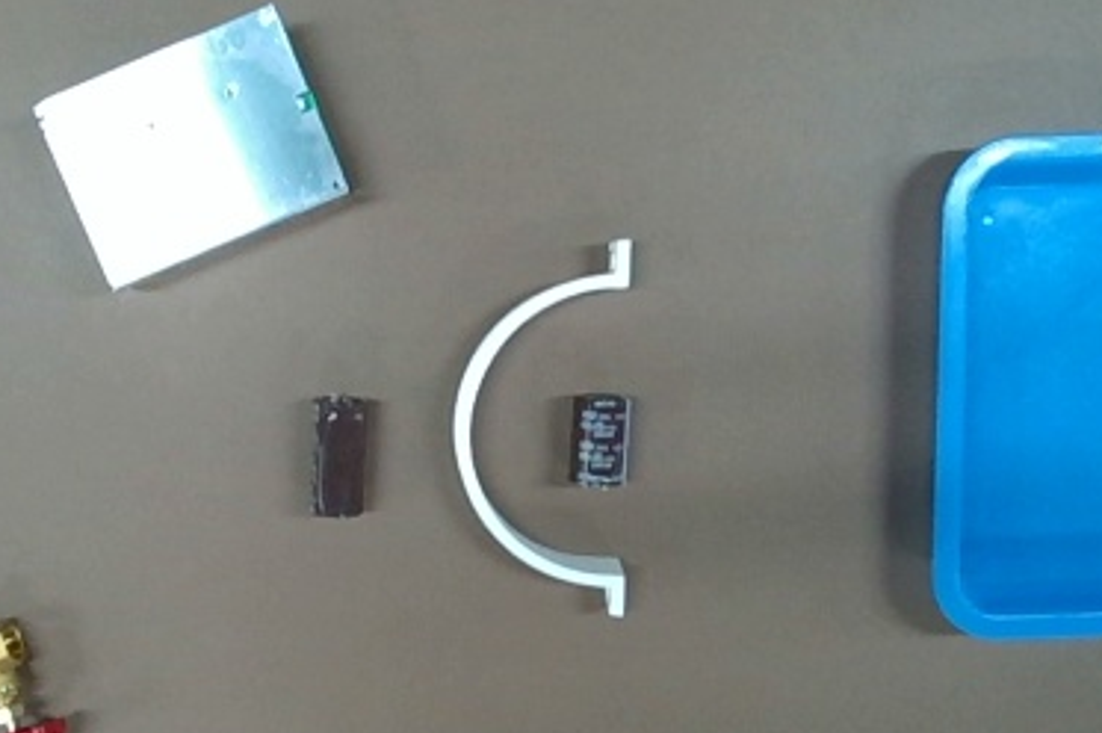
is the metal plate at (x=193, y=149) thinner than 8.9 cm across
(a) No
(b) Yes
(a)
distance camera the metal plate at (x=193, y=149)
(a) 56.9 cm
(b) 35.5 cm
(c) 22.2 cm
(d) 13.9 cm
(a)
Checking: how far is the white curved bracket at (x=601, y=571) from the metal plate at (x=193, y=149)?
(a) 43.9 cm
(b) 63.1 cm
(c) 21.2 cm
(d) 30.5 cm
(d)
